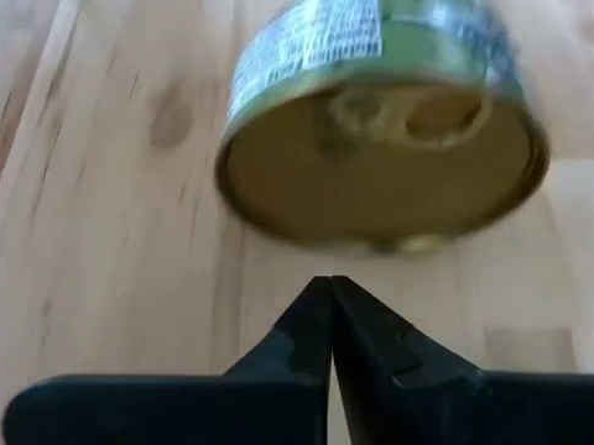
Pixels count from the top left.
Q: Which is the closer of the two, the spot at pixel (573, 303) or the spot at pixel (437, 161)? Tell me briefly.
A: That would be the spot at pixel (437, 161).
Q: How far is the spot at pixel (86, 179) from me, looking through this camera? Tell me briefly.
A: Estimated at 16.0cm.
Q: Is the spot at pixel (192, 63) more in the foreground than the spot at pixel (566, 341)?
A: no
